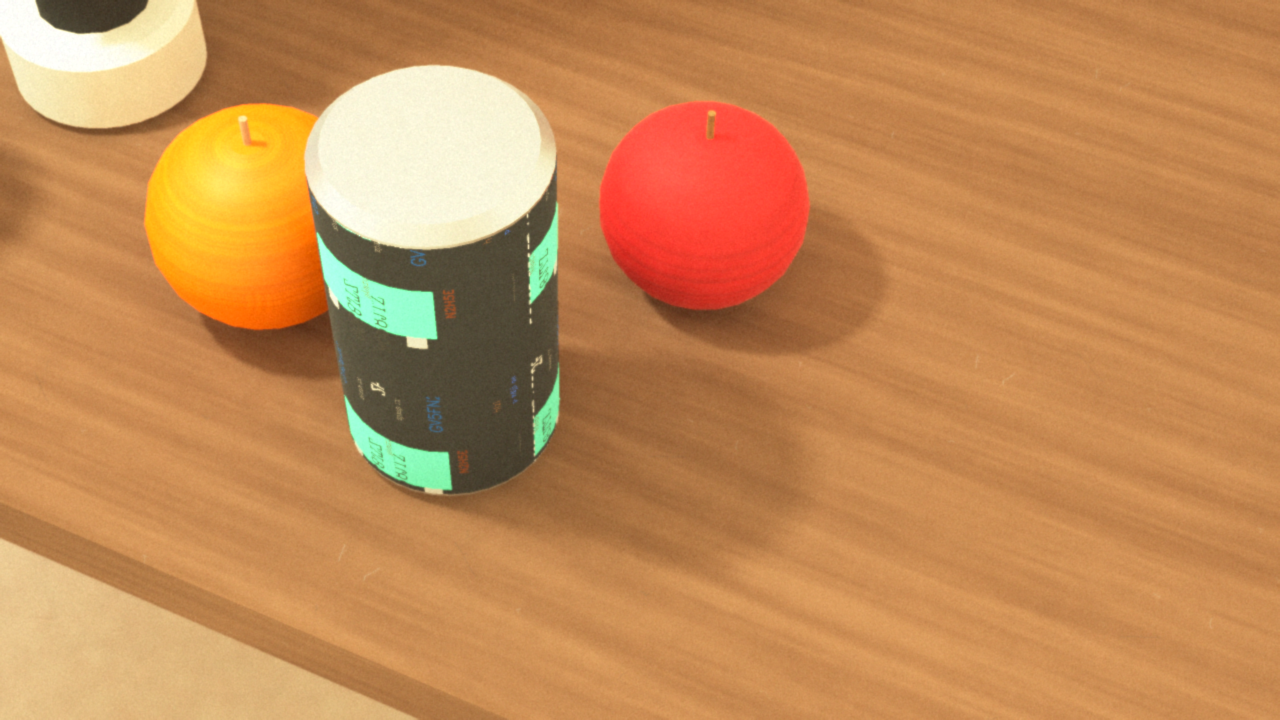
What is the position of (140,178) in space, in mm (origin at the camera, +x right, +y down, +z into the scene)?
(-174, -63, 620)

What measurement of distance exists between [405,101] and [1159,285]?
0.275m

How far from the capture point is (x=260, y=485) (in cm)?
54.4

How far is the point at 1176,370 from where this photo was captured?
0.582 m

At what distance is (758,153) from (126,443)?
216 millimetres

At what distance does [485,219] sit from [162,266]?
14.8cm

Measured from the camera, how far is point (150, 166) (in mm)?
624

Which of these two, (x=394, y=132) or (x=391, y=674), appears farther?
(x=391, y=674)

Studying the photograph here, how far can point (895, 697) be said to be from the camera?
506mm

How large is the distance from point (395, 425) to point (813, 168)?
19.8cm

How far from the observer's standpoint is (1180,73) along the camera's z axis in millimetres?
669

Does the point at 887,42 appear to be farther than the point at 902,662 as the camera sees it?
Yes

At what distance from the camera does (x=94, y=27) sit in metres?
0.611

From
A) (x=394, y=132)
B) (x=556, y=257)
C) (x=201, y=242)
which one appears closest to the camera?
(x=394, y=132)

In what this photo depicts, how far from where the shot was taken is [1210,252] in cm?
61.4

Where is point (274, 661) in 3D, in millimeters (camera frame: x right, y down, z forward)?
(-292, 241, 1421)

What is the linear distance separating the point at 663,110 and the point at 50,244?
0.697 feet

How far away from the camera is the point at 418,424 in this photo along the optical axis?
51.0 cm

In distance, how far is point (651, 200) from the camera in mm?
549

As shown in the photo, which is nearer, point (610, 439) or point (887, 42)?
point (610, 439)

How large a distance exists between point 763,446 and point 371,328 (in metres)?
0.140

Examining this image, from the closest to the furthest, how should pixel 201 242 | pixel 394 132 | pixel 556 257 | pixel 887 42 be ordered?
pixel 394 132
pixel 556 257
pixel 201 242
pixel 887 42

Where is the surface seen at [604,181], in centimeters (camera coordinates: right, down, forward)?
(-1.1, -5.7, 57.0)
